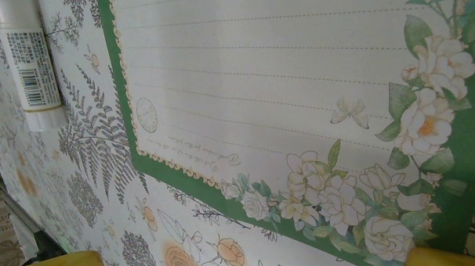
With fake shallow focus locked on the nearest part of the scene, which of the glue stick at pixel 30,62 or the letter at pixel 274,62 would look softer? the glue stick
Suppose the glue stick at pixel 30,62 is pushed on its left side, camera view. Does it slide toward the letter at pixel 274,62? yes
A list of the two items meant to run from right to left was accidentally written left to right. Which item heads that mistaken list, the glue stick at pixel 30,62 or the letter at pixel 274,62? the glue stick
